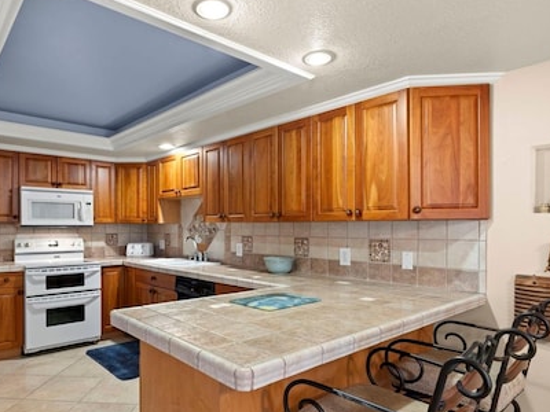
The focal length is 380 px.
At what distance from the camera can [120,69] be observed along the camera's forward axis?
103 inches

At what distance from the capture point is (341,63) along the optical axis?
215cm

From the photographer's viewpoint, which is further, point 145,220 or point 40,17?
point 145,220

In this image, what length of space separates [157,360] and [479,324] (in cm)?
187

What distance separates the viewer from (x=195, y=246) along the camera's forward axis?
4438 millimetres

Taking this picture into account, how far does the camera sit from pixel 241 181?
135 inches

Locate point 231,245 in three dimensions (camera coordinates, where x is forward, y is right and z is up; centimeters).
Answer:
(404, -48, -42)

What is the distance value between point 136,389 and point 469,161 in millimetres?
2842

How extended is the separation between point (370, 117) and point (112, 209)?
3.33 metres

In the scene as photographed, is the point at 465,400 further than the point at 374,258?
No

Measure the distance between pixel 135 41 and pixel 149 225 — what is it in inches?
130

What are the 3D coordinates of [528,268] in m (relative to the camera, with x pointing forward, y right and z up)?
(2.22, 1.35, -0.35)

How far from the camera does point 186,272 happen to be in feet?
11.4

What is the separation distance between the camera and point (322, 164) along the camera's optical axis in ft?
9.22

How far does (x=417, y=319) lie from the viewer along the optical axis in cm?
180

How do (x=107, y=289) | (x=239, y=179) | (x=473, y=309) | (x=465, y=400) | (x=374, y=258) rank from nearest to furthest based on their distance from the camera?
1. (x=465, y=400)
2. (x=473, y=309)
3. (x=374, y=258)
4. (x=239, y=179)
5. (x=107, y=289)

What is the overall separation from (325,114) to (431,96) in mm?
696

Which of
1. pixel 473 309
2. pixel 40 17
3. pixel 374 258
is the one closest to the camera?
pixel 40 17

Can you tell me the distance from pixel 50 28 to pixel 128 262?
2.74 meters

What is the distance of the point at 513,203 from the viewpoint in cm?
229

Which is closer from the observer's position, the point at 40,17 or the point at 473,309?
the point at 40,17

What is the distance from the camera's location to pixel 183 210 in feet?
15.5

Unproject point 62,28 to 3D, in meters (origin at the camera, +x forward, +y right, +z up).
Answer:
(2.08, -1.18, 0.99)
